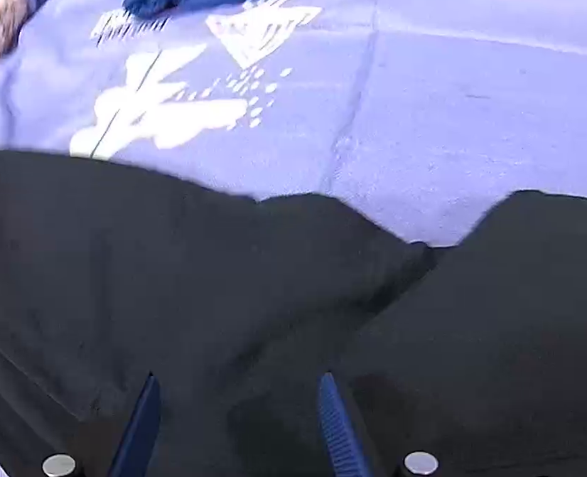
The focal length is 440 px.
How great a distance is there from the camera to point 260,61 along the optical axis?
0.33 meters

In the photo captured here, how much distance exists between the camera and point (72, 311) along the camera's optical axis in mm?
198

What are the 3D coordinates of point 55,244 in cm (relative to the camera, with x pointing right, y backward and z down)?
(-13.6, -22.5, 0.2)

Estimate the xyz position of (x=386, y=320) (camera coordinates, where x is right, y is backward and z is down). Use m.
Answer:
(0.033, -0.150, 0.028)

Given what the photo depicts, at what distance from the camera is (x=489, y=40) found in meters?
0.27

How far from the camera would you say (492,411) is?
0.399 ft

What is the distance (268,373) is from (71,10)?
23.87 inches

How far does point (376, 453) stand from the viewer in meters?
0.08

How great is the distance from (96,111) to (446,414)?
36.2 centimetres

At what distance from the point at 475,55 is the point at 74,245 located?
0.29 meters

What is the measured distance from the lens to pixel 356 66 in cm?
29.0

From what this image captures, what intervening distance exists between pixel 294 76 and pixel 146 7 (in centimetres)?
20.4

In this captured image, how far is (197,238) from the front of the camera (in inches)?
8.15

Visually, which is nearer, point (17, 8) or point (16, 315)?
point (16, 315)

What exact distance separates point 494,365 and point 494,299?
0.02 meters

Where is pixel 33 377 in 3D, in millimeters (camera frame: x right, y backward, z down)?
(-129, -181, 68)

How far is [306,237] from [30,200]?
0.19m

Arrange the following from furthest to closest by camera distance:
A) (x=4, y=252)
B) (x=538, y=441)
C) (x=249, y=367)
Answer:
(x=4, y=252) → (x=249, y=367) → (x=538, y=441)

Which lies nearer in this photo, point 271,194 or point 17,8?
point 271,194

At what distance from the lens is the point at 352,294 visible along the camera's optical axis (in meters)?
0.17

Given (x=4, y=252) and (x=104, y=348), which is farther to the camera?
(x=4, y=252)

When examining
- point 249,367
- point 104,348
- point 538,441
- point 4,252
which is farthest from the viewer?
point 4,252

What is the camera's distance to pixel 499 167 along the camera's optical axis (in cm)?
21.4
